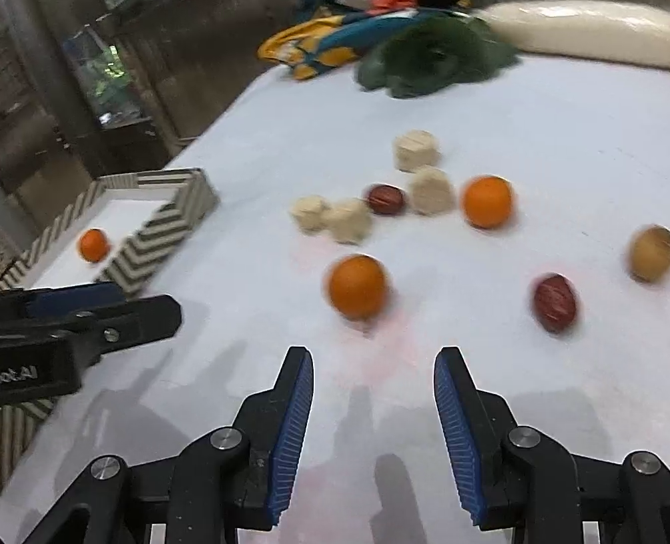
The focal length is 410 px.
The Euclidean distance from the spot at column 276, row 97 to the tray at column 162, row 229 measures 0.309m.
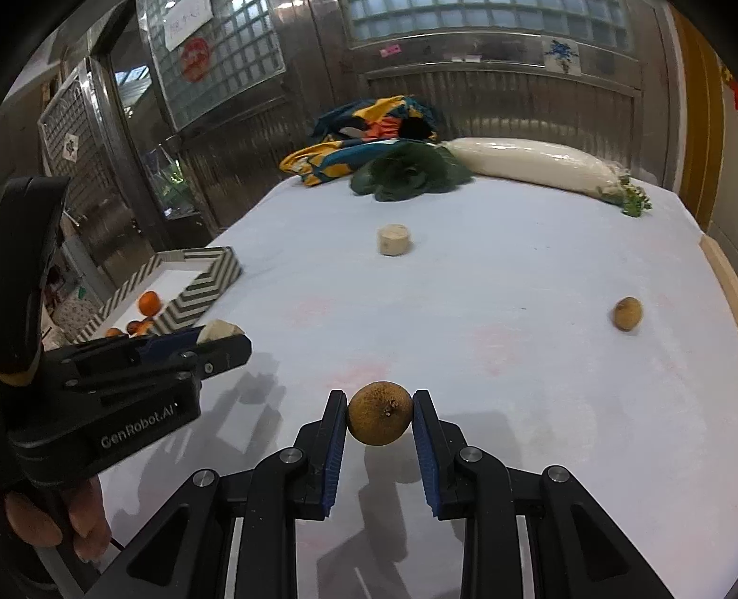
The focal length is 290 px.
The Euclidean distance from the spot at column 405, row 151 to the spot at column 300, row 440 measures 0.383m.
